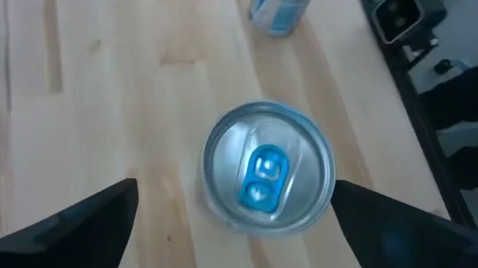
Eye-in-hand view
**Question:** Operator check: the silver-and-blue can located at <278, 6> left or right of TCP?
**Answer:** Right.

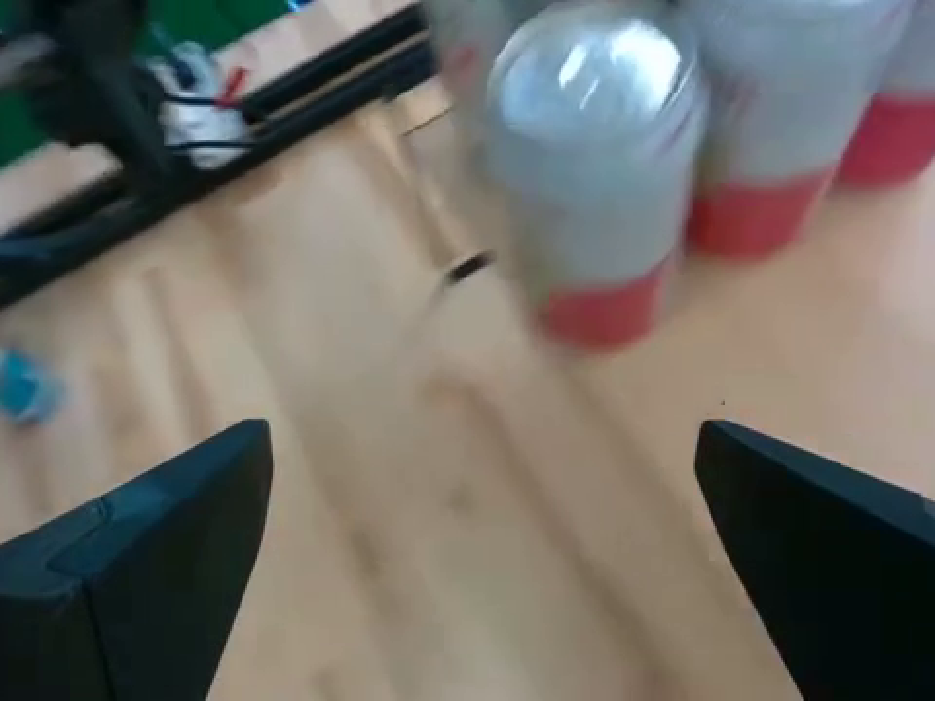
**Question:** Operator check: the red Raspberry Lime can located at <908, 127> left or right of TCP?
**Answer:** Right.

